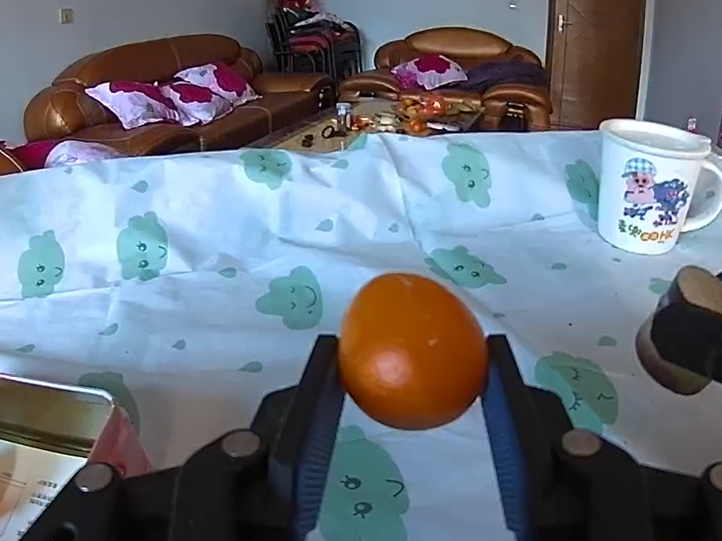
In this image, the depth of the yellow-brown round fruit at x=414, y=356 is roughly one hundred millimetres.
The yellow-brown round fruit at x=414, y=356 has a width of thirty-two millimetres.
